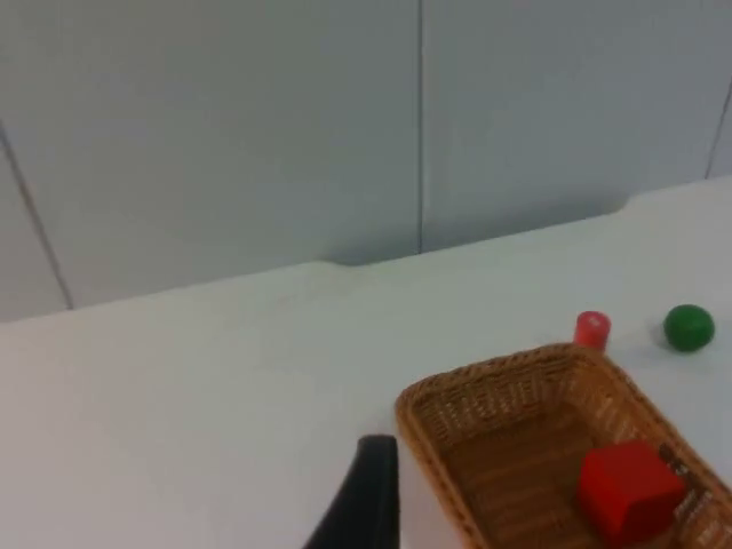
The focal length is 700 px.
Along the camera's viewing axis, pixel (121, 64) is 65.0 cm out.
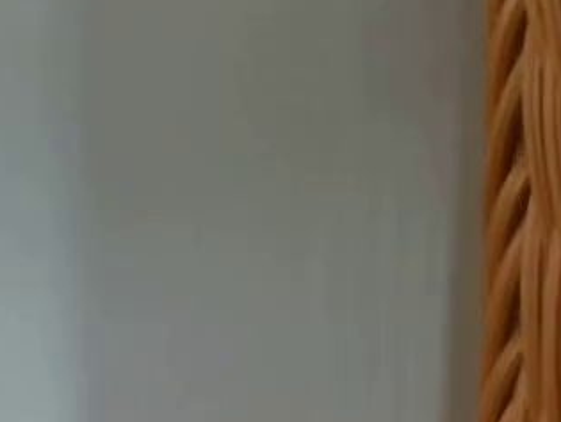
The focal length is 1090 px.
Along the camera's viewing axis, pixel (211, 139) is 17.2 cm out.
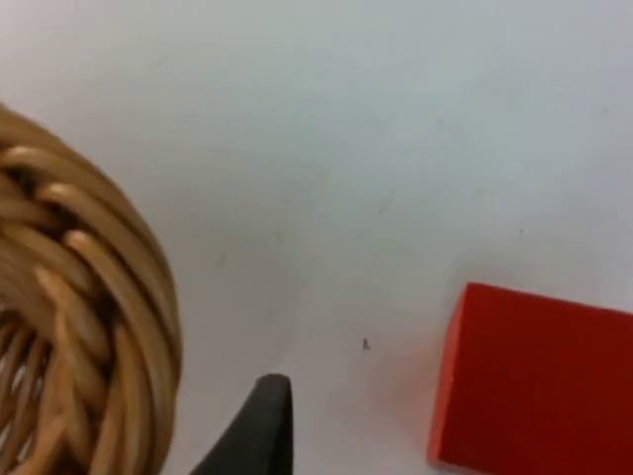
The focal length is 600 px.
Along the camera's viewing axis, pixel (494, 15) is 25.6 cm out.
